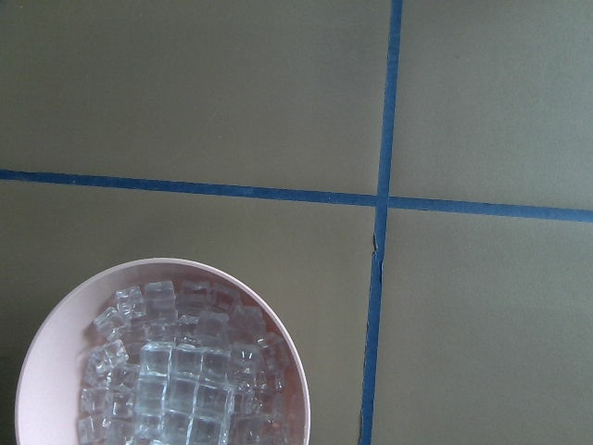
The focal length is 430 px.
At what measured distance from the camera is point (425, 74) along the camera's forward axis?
1.269 feet

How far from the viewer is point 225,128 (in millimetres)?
400

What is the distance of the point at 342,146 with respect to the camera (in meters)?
0.388

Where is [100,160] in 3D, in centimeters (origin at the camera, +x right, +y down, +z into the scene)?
(-18.8, -5.8, 40.9)

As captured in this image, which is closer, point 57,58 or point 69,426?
point 69,426

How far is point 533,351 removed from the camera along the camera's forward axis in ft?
1.170

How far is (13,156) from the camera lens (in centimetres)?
41.9

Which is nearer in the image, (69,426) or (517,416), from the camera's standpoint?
(69,426)

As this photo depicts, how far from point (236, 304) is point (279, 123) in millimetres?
170

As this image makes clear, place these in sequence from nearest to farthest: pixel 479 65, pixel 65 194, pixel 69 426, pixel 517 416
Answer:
pixel 69 426 → pixel 517 416 → pixel 479 65 → pixel 65 194

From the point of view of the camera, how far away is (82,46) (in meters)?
0.423

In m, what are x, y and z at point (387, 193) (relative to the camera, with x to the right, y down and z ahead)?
(0.080, -0.025, 0.380)

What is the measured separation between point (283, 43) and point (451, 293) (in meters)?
0.273

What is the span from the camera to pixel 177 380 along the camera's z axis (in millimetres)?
325

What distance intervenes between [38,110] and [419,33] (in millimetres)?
373

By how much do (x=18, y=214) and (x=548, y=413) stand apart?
19.97 inches

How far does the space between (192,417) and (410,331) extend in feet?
0.623

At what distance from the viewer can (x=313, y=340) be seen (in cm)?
37.4

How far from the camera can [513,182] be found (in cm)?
37.1

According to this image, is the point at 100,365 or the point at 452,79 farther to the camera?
the point at 452,79

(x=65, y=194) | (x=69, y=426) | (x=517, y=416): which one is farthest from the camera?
(x=65, y=194)

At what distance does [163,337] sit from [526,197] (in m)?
0.324

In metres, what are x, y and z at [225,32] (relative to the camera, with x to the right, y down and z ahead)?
(-0.069, -0.180, 0.409)
